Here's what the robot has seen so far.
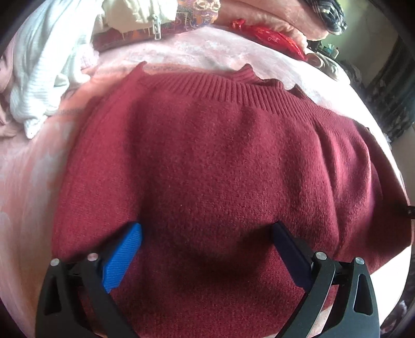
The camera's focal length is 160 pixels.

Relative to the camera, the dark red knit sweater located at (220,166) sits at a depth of 117 mm.
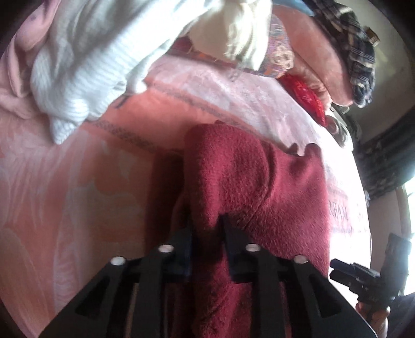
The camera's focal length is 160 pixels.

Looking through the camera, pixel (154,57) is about 149 mm away.
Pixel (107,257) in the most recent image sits 113 mm from the camera.
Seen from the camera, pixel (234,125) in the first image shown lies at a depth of 133 mm.
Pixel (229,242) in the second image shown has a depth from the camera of 87 mm.
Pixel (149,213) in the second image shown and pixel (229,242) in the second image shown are 91 mm apart.
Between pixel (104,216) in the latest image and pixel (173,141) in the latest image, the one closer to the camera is pixel (104,216) in the latest image.
